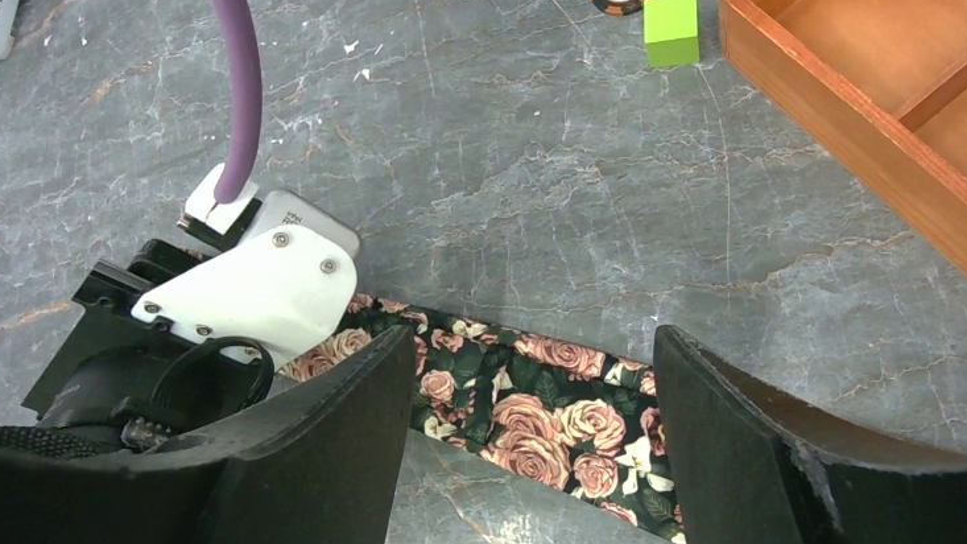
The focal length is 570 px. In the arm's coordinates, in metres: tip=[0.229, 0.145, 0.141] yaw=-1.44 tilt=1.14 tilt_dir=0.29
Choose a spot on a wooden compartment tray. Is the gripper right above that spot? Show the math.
Wooden compartment tray: at (925, 53)
Where the gripper would land: (623, 364)
Offset right in the image ≈ 0.140 m
Offset up in the image ≈ 0.134 m
Image right, in the arm's axes = (cos(yaw), sin(yaw)) = (cos(-1.44), sin(-1.44)) = (0.130, -0.991)
Image up, in the arm's axes = (-sin(yaw), cos(yaw)) = (0.991, 0.130)
Move = offset right · image right + offset up · image up = 0.140 · (0.130, -0.991) + 0.134 · (0.991, 0.130) = (0.151, -0.121) m
Target = tip + move = (0.229, 0.145) + (0.151, -0.121) = (0.380, 0.024) m
Distance to move = √(0.151² + (-0.121)²) = 0.193 m
Lined up (within 0.02 m)? 0.193 ≥ 0.02, so no
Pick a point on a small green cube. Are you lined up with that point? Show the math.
Small green cube: at (668, 9)
Where the gripper would land: (623, 364)
Offset right in the image ≈ 0.031 m
Offset up in the image ≈ 0.165 m
Image right, in the arm's axes = (cos(yaw), sin(yaw)) = (cos(-1.44), sin(-1.44)) = (0.130, -0.991)
Image up, in the arm's axes = (-sin(yaw), cos(yaw)) = (0.991, 0.130)
Move = offset right · image right + offset up · image up = 0.031 · (0.130, -0.991) + 0.165 · (0.991, 0.130) = (0.168, -0.009) m
Target = tip + move = (0.229, 0.145) + (0.168, -0.009) = (0.397, 0.136) m
Distance to move = √(0.168² + (-0.009)²) = 0.168 m
Lined up (within 0.02 m)? 0.168 ≥ 0.02, so no
